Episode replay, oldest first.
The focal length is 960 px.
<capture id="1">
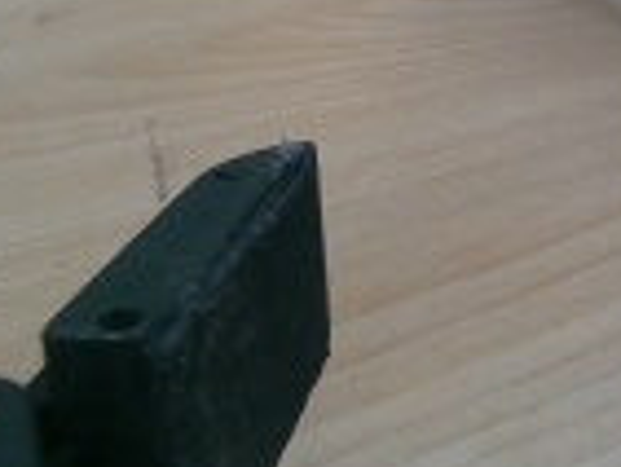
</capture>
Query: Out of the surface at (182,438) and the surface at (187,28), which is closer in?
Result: surface at (182,438)
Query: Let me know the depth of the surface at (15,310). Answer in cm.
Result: 24.1
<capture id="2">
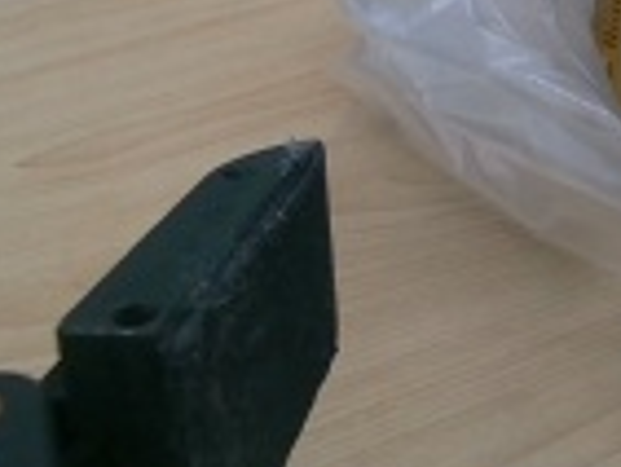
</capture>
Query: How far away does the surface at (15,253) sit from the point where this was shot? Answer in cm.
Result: 30.4
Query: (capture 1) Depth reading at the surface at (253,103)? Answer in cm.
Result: 27.2
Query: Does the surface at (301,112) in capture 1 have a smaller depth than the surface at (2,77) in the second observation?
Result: Yes.
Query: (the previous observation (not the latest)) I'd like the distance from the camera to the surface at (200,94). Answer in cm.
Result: 27.7
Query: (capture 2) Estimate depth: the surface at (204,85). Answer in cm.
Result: 34.4
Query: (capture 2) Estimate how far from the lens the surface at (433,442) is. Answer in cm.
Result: 24.4
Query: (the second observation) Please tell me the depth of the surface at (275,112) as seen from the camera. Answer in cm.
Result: 33.1
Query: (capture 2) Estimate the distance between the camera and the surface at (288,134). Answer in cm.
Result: 32.2
